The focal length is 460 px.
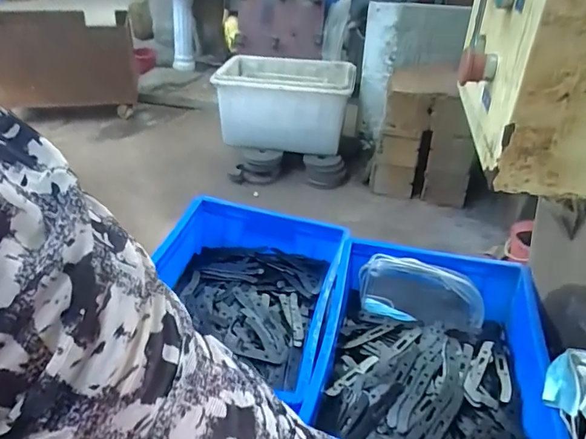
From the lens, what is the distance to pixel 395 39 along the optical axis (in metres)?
2.287

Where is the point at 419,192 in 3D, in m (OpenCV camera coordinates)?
(0.694, -0.147, 2.532)

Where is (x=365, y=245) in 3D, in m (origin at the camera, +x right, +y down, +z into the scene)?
(0.128, 0.046, 0.821)

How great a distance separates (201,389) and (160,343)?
0.075 ft

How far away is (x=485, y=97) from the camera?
0.525 m

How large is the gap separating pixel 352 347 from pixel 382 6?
1.928 m

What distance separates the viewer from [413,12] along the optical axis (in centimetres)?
216.7

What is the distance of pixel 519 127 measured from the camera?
1.333 ft

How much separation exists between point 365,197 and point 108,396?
2.279 metres

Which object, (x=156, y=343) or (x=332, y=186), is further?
(x=332, y=186)

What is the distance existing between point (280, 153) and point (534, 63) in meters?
1.911

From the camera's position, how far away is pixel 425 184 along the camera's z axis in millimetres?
2447

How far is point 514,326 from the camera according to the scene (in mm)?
788

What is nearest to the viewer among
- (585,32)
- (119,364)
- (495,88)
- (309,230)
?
(119,364)

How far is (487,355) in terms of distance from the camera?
0.699 meters

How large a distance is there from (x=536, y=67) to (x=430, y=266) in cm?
43.4

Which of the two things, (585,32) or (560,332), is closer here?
(585,32)

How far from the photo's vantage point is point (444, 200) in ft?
7.949

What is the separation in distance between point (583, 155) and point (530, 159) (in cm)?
4.9

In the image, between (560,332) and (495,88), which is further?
(560,332)

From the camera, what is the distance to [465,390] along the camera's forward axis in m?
0.644

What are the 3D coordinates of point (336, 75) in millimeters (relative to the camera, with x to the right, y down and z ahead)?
(198, -662, 2122)

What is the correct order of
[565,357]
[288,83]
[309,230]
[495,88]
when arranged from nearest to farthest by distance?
1. [495,88]
2. [565,357]
3. [309,230]
4. [288,83]
